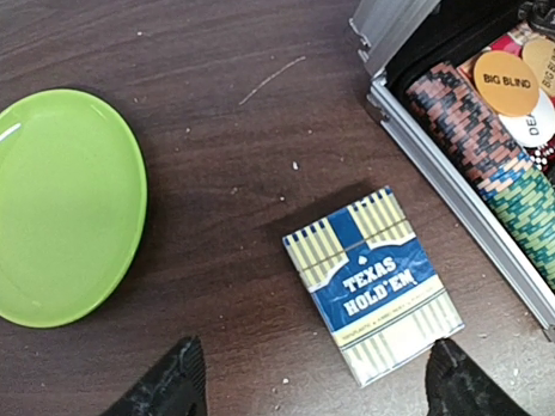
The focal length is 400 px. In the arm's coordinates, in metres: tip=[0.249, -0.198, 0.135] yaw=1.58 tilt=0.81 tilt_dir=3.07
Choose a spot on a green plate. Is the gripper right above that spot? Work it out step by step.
Green plate: at (48, 203)
Spot straight below the gripper: (298, 332)
Error right in the image ≈ -0.162 m
Error up in the image ≈ 0.065 m
Image right, in the arm's axes = (cos(yaw), sin(yaw)) = (cos(1.58), sin(1.58)) = (-0.009, 1.000)
Image up, in the arm's axes = (-sin(yaw), cos(yaw)) = (-1.000, -0.009)
Move = error right × image right + error up × image up = -0.162 × (-0.009, 1.000) + 0.065 × (-1.000, -0.009) = (-0.064, -0.163) m
Goal = tip + move = (0.249, -0.198) + (-0.064, -0.163) = (0.185, -0.361) m
Distance to move = √((-0.064)² + (-0.163)²) = 0.175 m
Lined up (within 0.02 m)? 0.175 ≥ 0.02, so no
